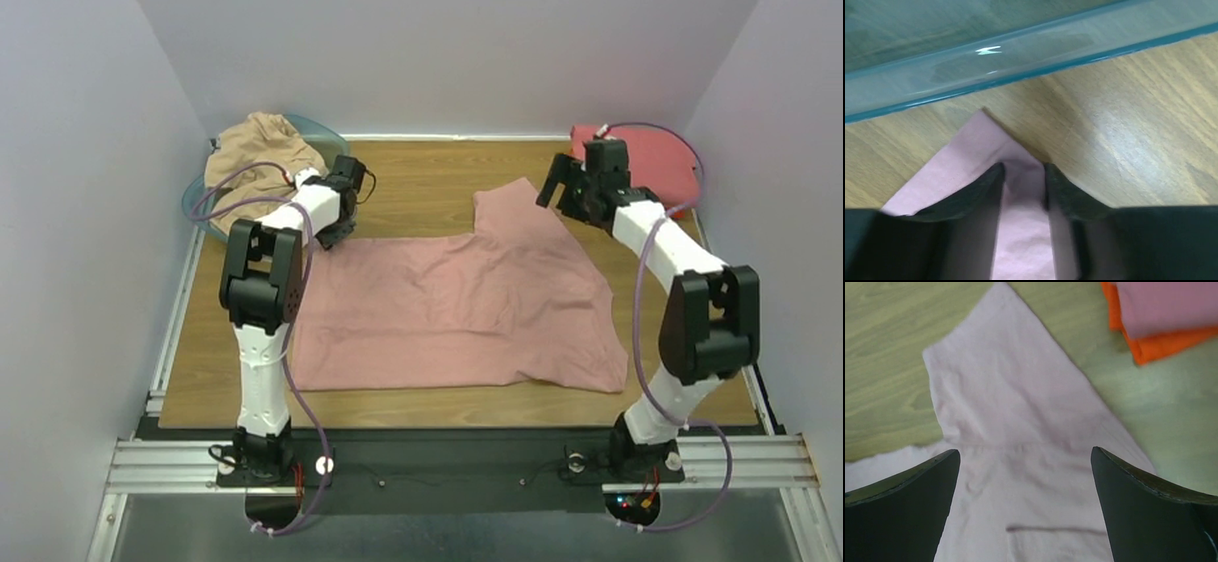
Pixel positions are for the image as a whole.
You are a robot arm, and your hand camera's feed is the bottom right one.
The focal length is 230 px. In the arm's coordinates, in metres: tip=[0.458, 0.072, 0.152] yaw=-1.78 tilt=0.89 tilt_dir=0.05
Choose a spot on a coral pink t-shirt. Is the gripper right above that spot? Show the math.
Coral pink t-shirt: at (1171, 305)
Spot straight below the gripper: (1060, 438)
Offset right in the picture ≈ 0.094 m
Offset up in the picture ≈ 0.098 m
Picture right, in the arm's axes = (cos(yaw), sin(yaw)) = (cos(-1.78), sin(-1.78)) = (-0.208, -0.978)
Picture up, in the arm's axes = (-sin(yaw), cos(yaw)) = (0.978, -0.208)
Move = offset right × picture right + offset up × picture up = 0.094 × (-0.208, -0.978) + 0.098 × (0.978, -0.208) = (0.076, -0.112) m
New position = tip + move = (0.458, 0.072) + (0.076, -0.112) = (0.534, -0.040) m
Length of the move = √(0.076² + (-0.112)²) = 0.135 m
Lined up (within 0.02 m)? 0.135 ≥ 0.02, so no
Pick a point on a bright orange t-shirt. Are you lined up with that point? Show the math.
Bright orange t-shirt: at (1154, 346)
Spot straight below the gripper: (1060, 438)
Offset right in the picture ≈ 0.093 m
Offset up in the picture ≈ 0.086 m
Picture right, in the arm's axes = (cos(yaw), sin(yaw)) = (cos(-1.78), sin(-1.78)) = (-0.208, -0.978)
Picture up, in the arm's axes = (-sin(yaw), cos(yaw)) = (0.978, -0.208)
Move = offset right × picture right + offset up × picture up = 0.093 × (-0.208, -0.978) + 0.086 × (0.978, -0.208) = (0.065, -0.109) m
New position = tip + move = (0.458, 0.072) + (0.065, -0.109) = (0.523, -0.037) m
Length of the move = √(0.065² + (-0.109)²) = 0.127 m
Lined up (within 0.02 m)? 0.127 ≥ 0.02, so no
